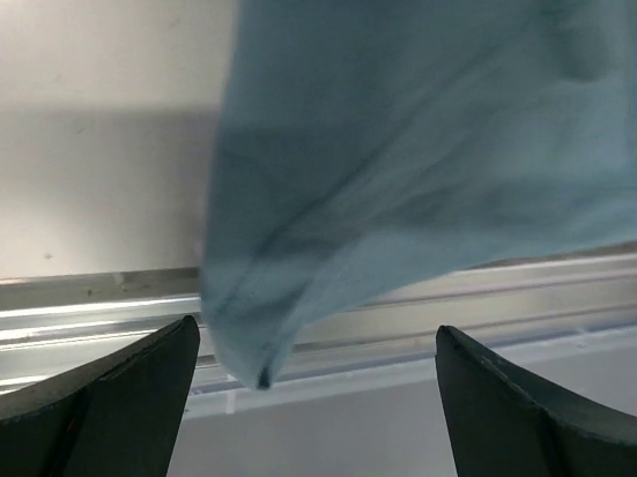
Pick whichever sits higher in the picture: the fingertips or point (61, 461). the fingertips
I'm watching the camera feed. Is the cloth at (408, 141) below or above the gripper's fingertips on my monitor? above
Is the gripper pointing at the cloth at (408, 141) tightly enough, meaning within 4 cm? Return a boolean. false
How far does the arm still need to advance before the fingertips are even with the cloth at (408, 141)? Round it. ~0.05 m
